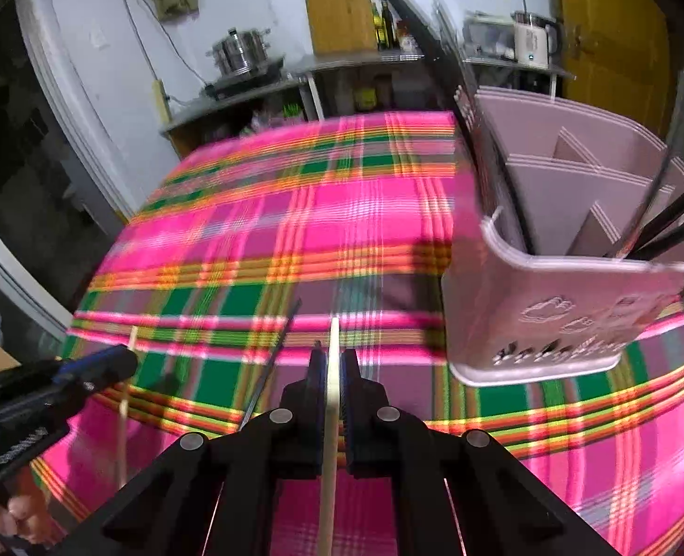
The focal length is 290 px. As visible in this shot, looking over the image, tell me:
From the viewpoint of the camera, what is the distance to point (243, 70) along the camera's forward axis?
931mm

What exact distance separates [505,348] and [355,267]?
5.39 inches

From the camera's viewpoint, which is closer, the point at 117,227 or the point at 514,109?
the point at 514,109

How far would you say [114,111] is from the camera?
2.466 feet

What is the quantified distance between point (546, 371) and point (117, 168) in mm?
1400

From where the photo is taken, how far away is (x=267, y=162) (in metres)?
0.398

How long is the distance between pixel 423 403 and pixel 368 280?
4.04 inches

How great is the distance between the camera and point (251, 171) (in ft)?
1.287

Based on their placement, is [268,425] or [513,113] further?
[513,113]

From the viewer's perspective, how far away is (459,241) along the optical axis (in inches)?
6.41

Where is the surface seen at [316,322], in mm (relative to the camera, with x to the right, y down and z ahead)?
(-19, 33, 210)

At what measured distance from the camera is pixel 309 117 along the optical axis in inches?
41.17

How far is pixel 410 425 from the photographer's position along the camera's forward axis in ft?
0.236

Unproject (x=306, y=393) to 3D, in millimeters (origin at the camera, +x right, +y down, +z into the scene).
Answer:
(-12, 38, 90)

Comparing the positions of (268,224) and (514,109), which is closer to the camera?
(514,109)

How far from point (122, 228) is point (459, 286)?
2059mm

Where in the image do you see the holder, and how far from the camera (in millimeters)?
(565,301), 91 millimeters

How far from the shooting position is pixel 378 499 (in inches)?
4.97
